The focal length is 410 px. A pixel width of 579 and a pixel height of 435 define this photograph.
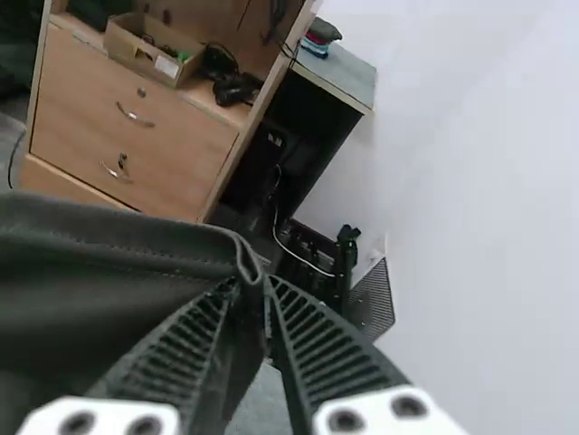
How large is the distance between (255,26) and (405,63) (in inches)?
18.13

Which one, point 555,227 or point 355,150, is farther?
point 355,150

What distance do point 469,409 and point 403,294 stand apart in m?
0.33

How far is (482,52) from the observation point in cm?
108.1

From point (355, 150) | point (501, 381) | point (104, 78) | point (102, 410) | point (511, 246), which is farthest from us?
point (355, 150)

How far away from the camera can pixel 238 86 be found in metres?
0.92

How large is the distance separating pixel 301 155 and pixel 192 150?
395 mm

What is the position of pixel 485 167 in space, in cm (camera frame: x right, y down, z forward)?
(45.2, -10.0, 92.8)

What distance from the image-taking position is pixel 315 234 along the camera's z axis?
4.750ft

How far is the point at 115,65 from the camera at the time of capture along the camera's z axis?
2.762 ft

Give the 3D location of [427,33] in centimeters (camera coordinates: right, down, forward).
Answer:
(38.5, -47.8, 111.1)

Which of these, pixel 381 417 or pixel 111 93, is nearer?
pixel 381 417

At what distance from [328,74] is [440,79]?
349 millimetres

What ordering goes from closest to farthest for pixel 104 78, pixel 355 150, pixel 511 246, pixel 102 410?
pixel 102 410 → pixel 511 246 → pixel 104 78 → pixel 355 150

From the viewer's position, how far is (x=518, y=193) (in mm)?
800

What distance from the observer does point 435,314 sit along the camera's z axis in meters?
0.86

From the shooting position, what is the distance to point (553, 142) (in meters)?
0.78

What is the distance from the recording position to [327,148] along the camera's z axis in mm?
1199

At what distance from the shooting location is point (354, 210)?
137.1cm

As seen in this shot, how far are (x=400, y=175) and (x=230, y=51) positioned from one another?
0.63m

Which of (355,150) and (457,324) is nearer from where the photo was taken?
(457,324)

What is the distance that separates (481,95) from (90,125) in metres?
0.97

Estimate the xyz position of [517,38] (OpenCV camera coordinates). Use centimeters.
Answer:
(59.2, -44.0, 104.8)
